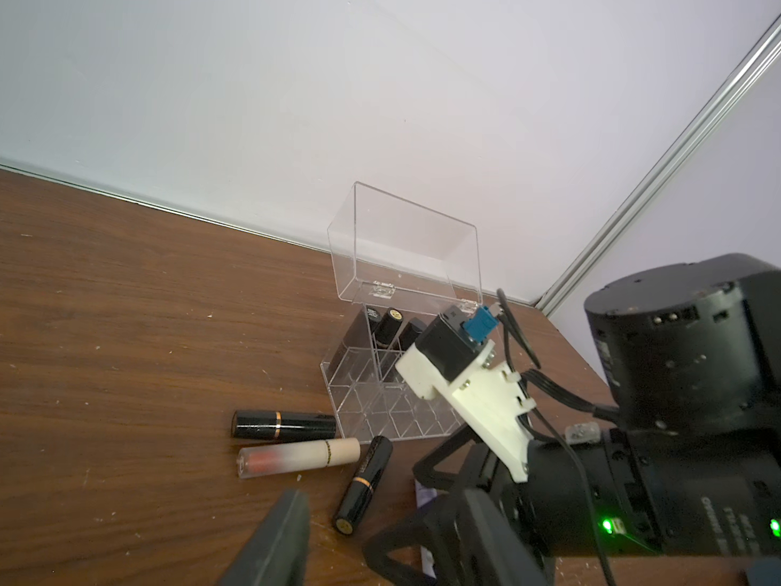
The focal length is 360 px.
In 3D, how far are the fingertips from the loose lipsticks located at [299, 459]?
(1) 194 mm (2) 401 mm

1

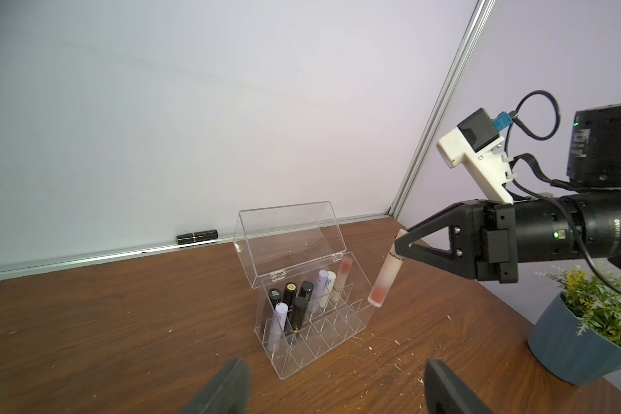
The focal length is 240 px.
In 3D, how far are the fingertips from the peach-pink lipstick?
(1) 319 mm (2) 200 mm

2

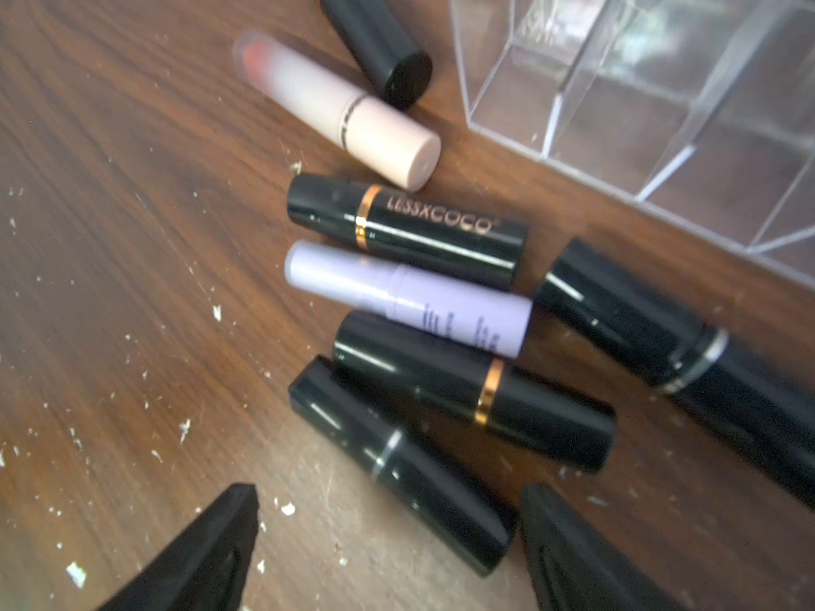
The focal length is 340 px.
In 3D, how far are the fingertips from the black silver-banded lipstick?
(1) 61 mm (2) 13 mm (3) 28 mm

2

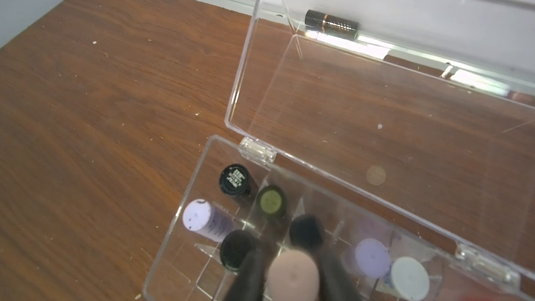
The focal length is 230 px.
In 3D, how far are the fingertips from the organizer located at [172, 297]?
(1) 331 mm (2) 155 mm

2

